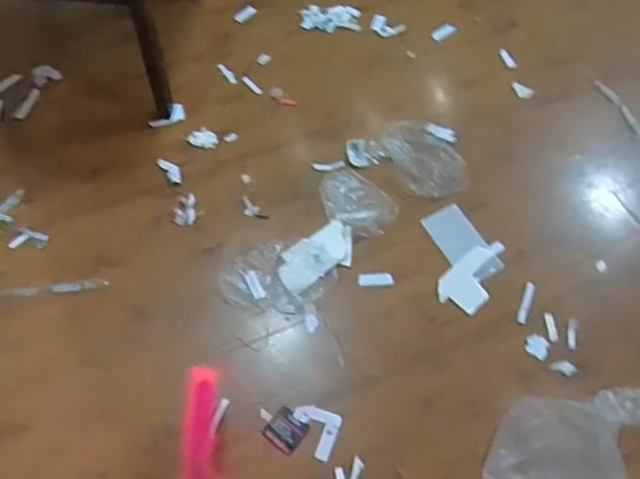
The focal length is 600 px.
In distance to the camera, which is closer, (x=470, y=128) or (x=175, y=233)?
(x=175, y=233)

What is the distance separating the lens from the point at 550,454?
45.90 inches

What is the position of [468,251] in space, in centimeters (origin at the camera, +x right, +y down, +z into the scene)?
(34.1, 2.8, 137.4)

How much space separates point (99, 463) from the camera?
1.185 m

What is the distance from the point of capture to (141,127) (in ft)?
5.049

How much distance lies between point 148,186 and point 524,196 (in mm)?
1023

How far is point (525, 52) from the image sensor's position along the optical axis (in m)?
1.686

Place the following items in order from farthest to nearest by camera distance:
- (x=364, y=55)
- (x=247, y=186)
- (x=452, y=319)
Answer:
(x=364, y=55), (x=247, y=186), (x=452, y=319)

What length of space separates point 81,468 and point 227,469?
11.44 inches

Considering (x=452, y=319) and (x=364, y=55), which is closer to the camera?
(x=452, y=319)

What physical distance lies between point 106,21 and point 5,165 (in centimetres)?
50.8

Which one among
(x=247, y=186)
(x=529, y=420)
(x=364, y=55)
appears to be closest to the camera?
(x=529, y=420)

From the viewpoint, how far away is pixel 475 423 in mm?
1210

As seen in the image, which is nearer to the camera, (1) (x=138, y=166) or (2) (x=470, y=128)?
(1) (x=138, y=166)

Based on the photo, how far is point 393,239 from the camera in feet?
4.541

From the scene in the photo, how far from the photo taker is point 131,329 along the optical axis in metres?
1.320

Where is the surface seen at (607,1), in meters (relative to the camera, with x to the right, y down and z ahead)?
(0.820, -0.680, 1.706)

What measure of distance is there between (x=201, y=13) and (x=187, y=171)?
0.568 meters

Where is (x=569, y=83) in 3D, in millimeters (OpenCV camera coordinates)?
(702, -440, 1683)

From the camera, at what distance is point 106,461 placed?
3.894 feet

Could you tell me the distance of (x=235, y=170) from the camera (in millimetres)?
1511

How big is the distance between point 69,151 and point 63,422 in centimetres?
67.4

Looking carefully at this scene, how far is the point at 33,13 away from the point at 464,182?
1246 mm
